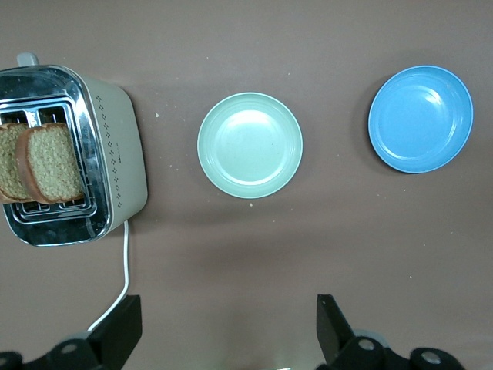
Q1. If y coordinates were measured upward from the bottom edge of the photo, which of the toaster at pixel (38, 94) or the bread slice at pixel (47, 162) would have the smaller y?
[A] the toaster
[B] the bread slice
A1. [B]

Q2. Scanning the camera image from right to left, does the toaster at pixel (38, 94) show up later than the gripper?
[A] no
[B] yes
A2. [B]

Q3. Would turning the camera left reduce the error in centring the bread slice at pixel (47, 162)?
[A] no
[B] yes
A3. [B]

